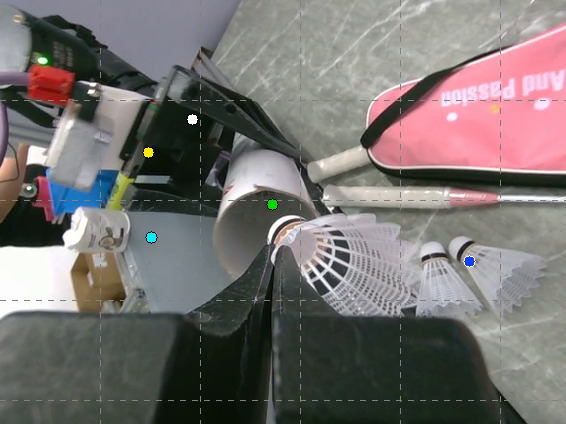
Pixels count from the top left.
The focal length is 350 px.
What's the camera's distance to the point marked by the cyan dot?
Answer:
around 829 millimetres
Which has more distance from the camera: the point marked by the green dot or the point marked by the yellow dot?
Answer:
the point marked by the yellow dot
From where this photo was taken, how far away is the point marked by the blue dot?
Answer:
around 339 millimetres
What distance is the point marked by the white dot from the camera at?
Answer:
around 270 millimetres
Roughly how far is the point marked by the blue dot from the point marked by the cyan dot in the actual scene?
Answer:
around 705 millimetres
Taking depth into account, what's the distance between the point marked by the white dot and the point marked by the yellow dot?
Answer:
around 43 millimetres
